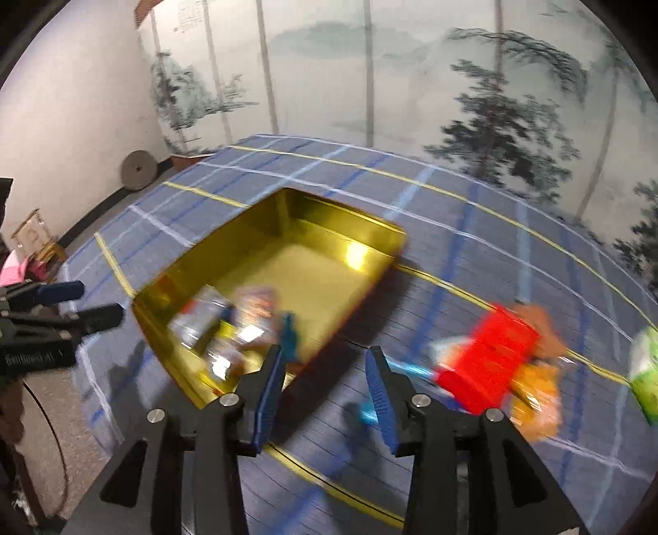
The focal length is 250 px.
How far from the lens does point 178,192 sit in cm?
45.0

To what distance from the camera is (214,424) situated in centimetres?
6.1

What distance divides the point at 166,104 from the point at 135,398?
2.111m

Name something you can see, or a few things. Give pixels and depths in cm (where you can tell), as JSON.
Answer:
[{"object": "open gold tin", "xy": [304, 268], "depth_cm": 27.6}, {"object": "small blue packet", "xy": [290, 333], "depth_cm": 20.6}, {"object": "green packet", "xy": [646, 371]}, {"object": "red box", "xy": [490, 362], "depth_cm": 15.9}]

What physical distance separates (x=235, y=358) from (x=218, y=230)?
146 millimetres

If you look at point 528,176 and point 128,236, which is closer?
point 128,236

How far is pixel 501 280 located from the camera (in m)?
0.248

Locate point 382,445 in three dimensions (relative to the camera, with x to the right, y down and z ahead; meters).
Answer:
(0.042, 0.117, 0.153)

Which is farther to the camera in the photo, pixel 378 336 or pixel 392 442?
pixel 378 336

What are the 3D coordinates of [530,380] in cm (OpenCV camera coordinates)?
(17.4, 8.0, 14.8)

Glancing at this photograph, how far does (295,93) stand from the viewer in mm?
918

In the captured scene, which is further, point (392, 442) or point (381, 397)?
point (381, 397)

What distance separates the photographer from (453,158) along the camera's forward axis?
78.4 centimetres

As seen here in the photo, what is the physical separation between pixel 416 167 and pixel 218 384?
0.502 m

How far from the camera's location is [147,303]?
212mm

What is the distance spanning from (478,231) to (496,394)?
24.9cm

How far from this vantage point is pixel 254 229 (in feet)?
0.985

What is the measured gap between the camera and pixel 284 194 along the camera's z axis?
306 millimetres
